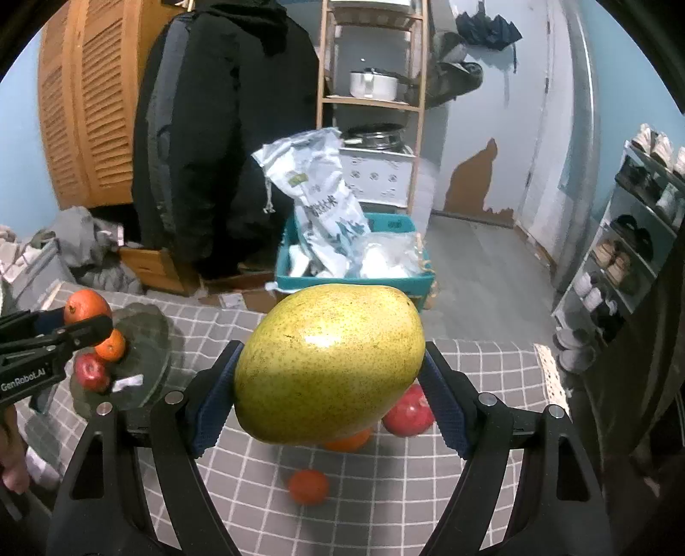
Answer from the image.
Operator: Find the distance between the pear at pixel x=329, y=365 and the camera. In centimeters, please. Number only.
Robot: 8.0
Operator: Taking depth into account, what's the distance between the spot at x=240, y=495 and the spot at x=463, y=155, in centimeters? Number only.
Robot: 175.4
Operator: Can you tell how far the spot at x=465, y=244 is from the camera, in centimeters? Number only.
Robot: 135.1
Operator: Find the depth of the spot at x=218, y=312. In centimeters, please. Number only.
Robot: 42.6
Operator: Estimate how far from the lens the spot at x=494, y=180 is. In centimeters, please. Number only.
Robot: 139.4
Operator: Compared with the spot at x=240, y=495, is the spot at x=190, y=335 closer to the camera? Answer yes or no.
Robot: No.
Operator: Estimate the extra distance from the camera to the spot at x=463, y=155 compared with the spot at x=338, y=468. In centimeters, please. Number only.
Robot: 106.9
